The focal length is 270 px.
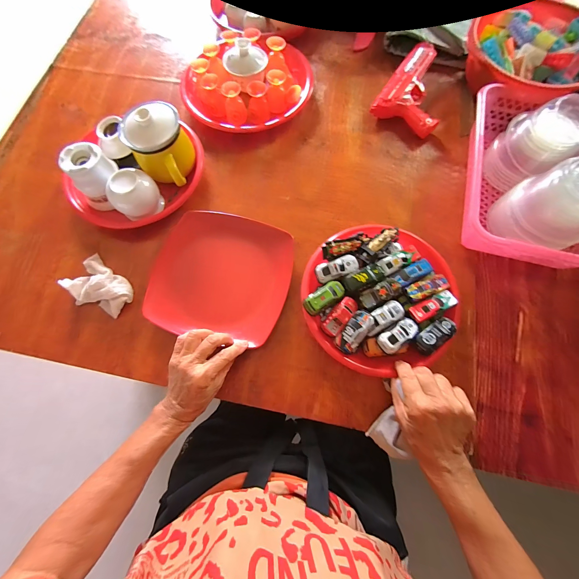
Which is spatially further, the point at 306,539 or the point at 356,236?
the point at 356,236

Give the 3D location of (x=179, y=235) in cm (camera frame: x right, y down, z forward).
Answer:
(-18.0, -8.8, 44.1)

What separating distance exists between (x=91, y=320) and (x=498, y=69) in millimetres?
786

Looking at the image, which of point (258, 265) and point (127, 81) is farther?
point (127, 81)

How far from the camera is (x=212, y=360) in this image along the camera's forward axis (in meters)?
0.339

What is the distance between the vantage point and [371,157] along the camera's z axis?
50.5cm

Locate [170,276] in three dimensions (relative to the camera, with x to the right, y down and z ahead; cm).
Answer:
(-18.8, -2.1, 42.5)

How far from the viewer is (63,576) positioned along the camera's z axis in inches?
9.81

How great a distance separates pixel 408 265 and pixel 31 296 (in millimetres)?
599

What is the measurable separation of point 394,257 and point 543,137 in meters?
0.292

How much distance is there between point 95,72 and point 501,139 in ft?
2.700

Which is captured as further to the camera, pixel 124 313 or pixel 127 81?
pixel 127 81

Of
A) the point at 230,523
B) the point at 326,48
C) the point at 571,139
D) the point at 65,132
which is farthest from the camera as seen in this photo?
the point at 326,48

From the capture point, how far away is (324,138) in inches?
20.37

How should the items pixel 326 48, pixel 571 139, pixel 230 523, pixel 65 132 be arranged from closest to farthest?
pixel 230 523
pixel 571 139
pixel 65 132
pixel 326 48

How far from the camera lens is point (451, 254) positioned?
423mm

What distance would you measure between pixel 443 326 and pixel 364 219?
216mm

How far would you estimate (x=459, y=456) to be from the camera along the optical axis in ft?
1.000

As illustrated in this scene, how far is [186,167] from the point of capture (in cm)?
46.8

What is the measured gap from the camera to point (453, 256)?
0.421 metres

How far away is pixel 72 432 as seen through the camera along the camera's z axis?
2.909 feet

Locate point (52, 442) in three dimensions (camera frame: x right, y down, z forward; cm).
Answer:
(-76.0, 48.9, 86.3)

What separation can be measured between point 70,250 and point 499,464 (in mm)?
722
